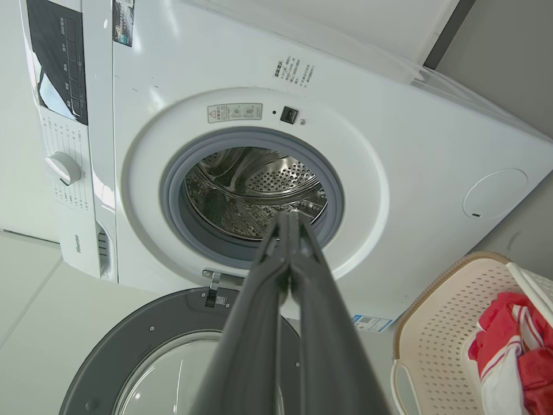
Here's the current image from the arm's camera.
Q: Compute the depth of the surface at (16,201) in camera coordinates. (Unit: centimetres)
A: It's about 124.4 cm away.
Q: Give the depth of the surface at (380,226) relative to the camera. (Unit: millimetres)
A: Maybe 539 mm.
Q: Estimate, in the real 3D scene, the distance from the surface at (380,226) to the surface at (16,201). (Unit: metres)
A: About 1.514 m.
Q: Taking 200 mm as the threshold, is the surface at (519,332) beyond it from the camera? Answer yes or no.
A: Yes
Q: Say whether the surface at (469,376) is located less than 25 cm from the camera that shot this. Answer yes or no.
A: No
